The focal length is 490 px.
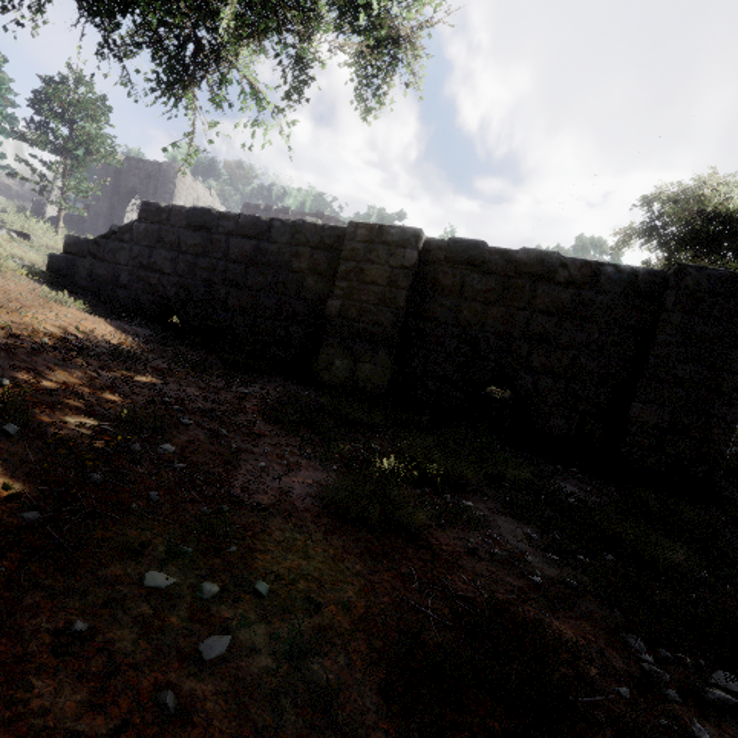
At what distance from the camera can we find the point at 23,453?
8.79 feet

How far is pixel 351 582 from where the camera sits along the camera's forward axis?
2.66m

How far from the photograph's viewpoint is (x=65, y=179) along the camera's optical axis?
2103 centimetres

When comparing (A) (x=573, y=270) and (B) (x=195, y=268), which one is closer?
(A) (x=573, y=270)

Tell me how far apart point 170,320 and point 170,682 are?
9663 mm

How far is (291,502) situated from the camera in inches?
136

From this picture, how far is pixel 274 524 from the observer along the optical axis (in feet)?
9.99

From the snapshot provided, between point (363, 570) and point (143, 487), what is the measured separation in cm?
146

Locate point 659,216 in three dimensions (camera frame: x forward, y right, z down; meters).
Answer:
(23.41, 12.49, -6.48)

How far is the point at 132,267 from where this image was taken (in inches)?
401

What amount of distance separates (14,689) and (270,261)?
873 centimetres

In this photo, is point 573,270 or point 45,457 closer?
point 45,457

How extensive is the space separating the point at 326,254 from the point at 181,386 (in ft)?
14.4

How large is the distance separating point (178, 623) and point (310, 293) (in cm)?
779

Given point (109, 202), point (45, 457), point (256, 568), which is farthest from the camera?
point (109, 202)

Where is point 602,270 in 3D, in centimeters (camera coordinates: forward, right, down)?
(813, 355, -147)

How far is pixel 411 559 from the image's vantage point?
3.18 m

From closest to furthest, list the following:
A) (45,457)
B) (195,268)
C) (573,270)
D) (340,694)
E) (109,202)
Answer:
(340,694) < (45,457) < (573,270) < (195,268) < (109,202)

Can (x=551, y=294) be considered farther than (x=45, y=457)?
Yes

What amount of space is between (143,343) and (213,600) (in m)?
6.39

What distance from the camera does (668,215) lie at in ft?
70.4

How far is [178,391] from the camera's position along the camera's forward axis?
550cm

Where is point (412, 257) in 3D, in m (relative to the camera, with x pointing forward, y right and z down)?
(8.42, 0.68, -1.79)
